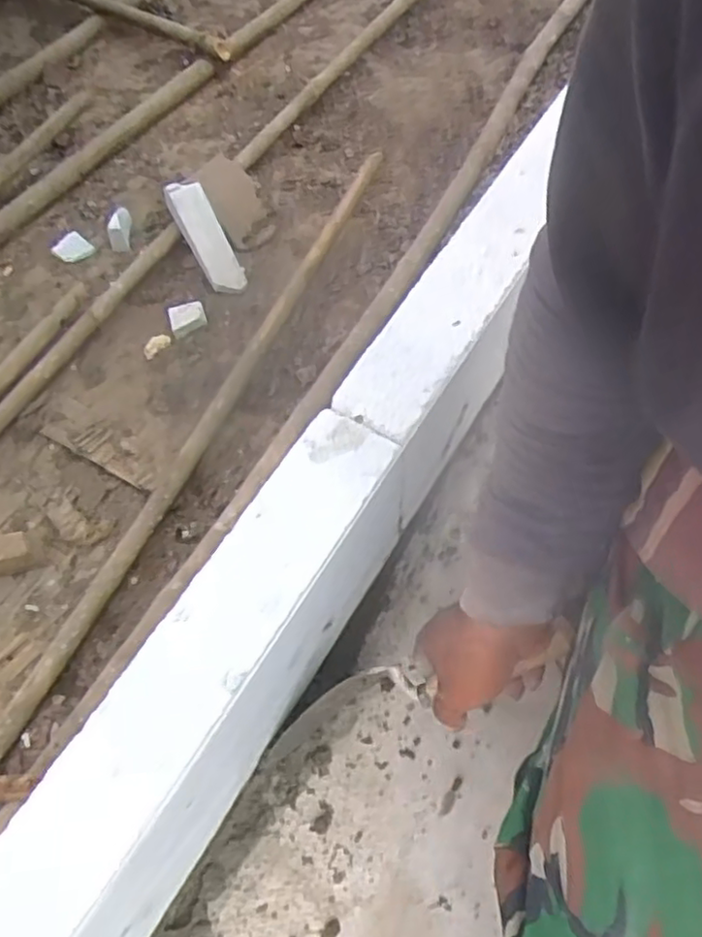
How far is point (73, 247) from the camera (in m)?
1.52
